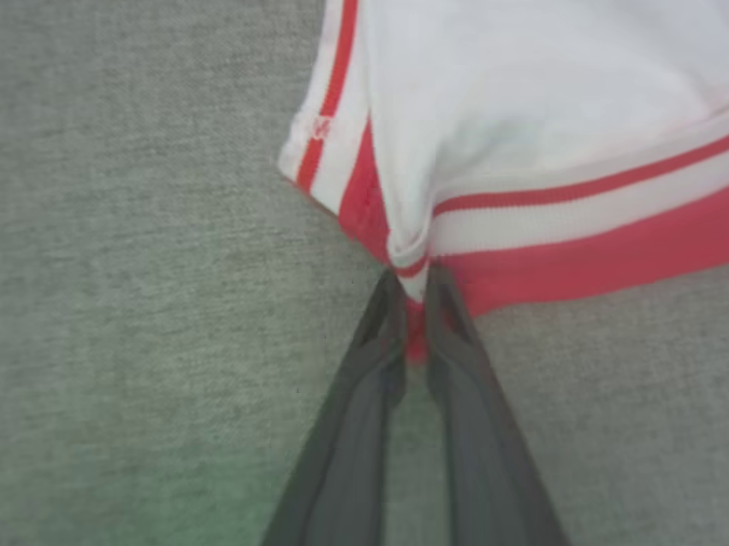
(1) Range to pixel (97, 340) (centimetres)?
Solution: 10.2 centimetres
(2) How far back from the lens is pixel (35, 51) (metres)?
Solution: 0.107 metres
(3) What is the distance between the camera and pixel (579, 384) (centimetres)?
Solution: 9.2 centimetres
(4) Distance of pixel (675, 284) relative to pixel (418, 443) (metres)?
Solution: 0.071 metres
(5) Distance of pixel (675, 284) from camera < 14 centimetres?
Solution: yes
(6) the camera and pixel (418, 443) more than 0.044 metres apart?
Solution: yes
